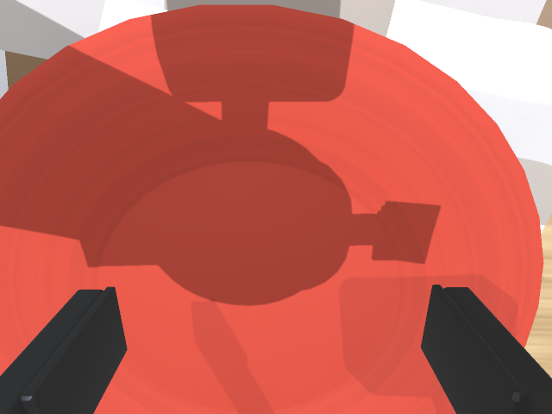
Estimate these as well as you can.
the plate at (259,210) distance from lens ... 13.5 cm
depth to point (223,241) ... 13.9 cm
depth to point (5,344) ... 13.9 cm
extra depth of point (298,235) over point (353,97) ... 3.0 cm
point (17,171) distance from lens ... 11.3 cm
measured depth of point (203,34) ... 9.8 cm
point (182,51) distance from viewpoint ... 10.0 cm
point (5,344) to the plate at (259,210) straight line ... 11.5 cm
